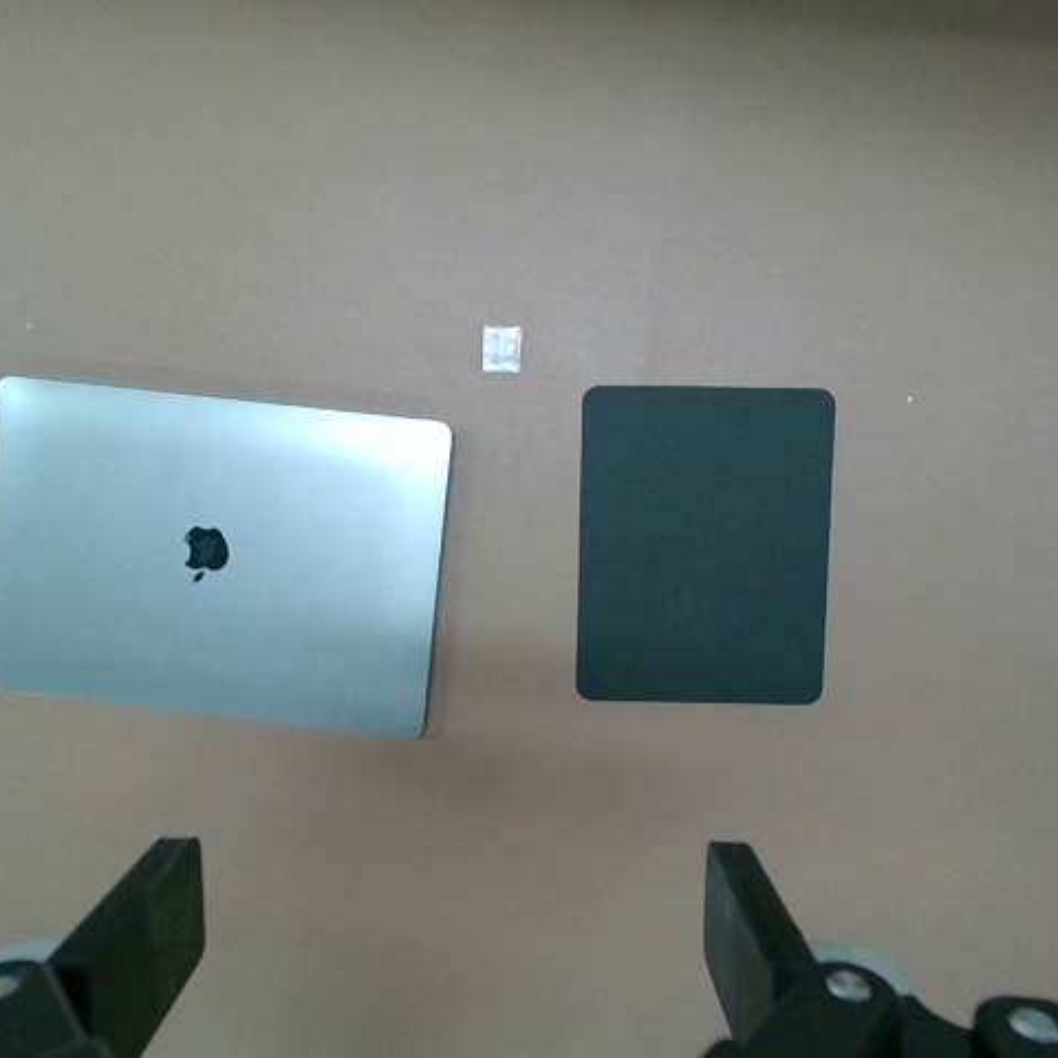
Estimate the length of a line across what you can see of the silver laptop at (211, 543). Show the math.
Physical size ≈ 20.9 cm
Endpoints: (194, 711), (227, 399)
Size in the image = sqrt((227 - 194)^2 + (711 - 399)^2) = 314 px
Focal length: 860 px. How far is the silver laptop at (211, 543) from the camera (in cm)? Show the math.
Depth = focal length * physical size / size in the image = 860 * 20.9 / 314 = 57.2 cm
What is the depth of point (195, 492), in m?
0.557
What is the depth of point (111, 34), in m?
0.548
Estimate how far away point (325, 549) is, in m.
0.558
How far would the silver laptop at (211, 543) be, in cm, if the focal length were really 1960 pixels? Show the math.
Depth = focal length * physical size / size in the image = 1960 * 20.9 / 314 = 130.5 cm
